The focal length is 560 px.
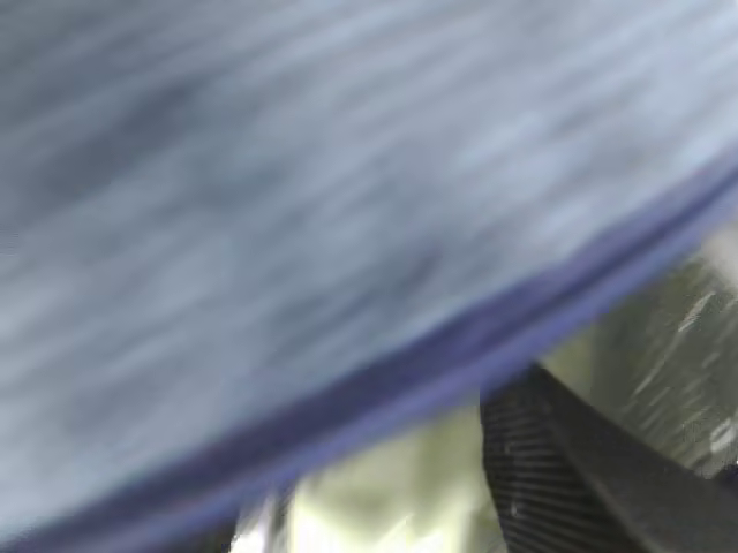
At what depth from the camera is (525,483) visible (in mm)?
90

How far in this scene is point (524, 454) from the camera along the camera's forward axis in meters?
0.09

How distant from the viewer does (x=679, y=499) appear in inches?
2.55

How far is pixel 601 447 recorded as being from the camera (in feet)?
0.25

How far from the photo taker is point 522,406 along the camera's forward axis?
0.09 meters

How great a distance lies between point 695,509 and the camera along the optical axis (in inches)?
2.46
